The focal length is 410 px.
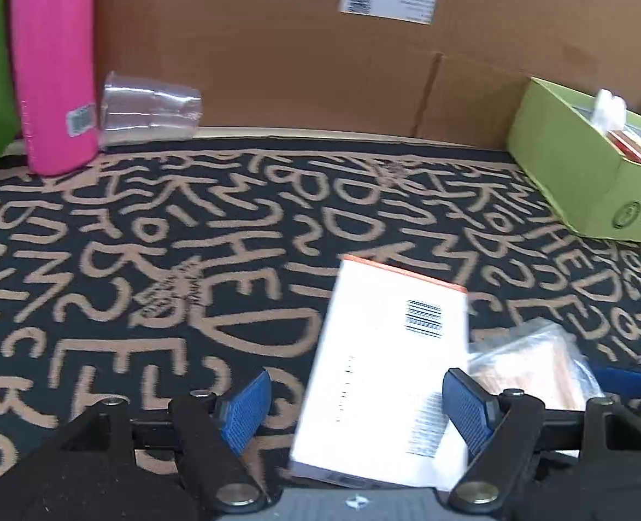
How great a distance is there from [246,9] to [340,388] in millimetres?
287

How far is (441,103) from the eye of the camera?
0.368 meters

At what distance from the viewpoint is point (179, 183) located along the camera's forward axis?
26.9cm

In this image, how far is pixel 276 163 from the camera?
30.6 centimetres

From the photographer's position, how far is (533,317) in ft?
0.745

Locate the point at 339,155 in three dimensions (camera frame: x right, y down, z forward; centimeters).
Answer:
(1.5, -8.7, 33.1)

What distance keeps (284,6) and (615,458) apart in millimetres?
342

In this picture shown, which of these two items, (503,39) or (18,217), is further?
(503,39)

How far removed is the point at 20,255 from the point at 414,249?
0.252m

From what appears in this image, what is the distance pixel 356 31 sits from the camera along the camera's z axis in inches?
12.04

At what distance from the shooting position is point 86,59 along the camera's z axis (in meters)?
0.235

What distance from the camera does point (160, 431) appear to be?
0.087 meters

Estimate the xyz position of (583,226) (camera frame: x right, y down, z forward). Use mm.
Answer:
(226, -32, 298)

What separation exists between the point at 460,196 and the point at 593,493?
290 millimetres

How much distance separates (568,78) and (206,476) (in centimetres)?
48.3

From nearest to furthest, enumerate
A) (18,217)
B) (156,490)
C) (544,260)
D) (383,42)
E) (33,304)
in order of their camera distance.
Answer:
(156,490) < (33,304) < (18,217) < (544,260) < (383,42)

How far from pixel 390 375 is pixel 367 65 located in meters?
0.278

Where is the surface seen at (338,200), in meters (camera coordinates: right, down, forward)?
(0.012, -0.041, 0.281)

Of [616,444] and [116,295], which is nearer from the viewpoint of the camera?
[616,444]

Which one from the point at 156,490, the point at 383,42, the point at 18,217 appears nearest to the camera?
the point at 156,490

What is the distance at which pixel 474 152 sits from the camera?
1.282ft

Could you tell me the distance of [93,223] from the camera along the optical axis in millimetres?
230

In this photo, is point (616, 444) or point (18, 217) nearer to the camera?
point (616, 444)
